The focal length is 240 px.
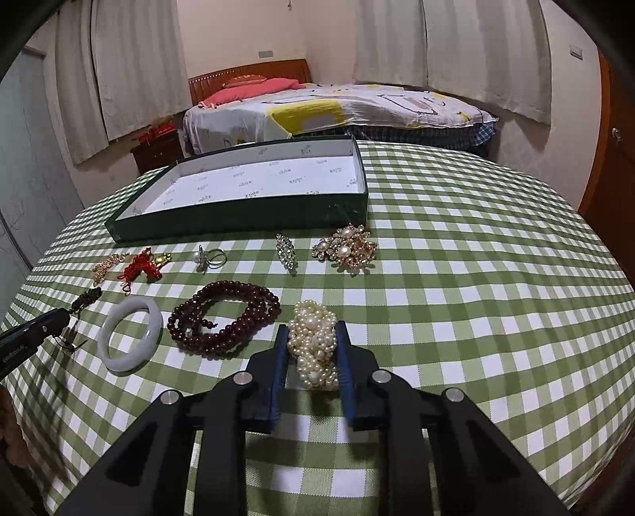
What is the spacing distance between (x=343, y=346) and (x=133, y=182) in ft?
2.133

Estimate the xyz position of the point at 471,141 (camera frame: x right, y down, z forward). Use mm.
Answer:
(860, -694, 950)

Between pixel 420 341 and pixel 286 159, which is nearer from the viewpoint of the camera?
pixel 420 341

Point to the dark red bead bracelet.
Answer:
(226, 320)

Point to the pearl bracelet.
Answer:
(314,343)

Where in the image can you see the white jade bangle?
(130, 334)

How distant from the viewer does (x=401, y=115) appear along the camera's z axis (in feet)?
2.217

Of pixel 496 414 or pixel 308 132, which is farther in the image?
pixel 308 132

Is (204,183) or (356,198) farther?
(204,183)

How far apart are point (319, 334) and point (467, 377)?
91 mm

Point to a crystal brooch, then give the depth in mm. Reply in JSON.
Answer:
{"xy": [287, 251], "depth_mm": 196}

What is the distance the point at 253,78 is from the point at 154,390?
2.470 metres

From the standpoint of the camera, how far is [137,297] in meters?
0.168

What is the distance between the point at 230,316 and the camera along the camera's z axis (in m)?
0.159

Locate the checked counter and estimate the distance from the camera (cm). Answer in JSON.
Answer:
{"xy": [457, 254], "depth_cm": 18.0}

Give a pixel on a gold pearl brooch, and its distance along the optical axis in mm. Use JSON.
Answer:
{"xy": [345, 248], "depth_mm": 178}

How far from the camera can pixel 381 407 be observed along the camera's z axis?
0.209 feet

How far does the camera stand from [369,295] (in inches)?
6.34

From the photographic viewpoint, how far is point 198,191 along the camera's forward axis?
322 mm

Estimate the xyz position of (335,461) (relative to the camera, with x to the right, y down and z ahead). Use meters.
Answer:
(0.012, 0.089, 0.088)

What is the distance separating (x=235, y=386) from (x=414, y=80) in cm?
197.7

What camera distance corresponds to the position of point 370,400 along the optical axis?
6.6 centimetres

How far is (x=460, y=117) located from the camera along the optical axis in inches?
32.96
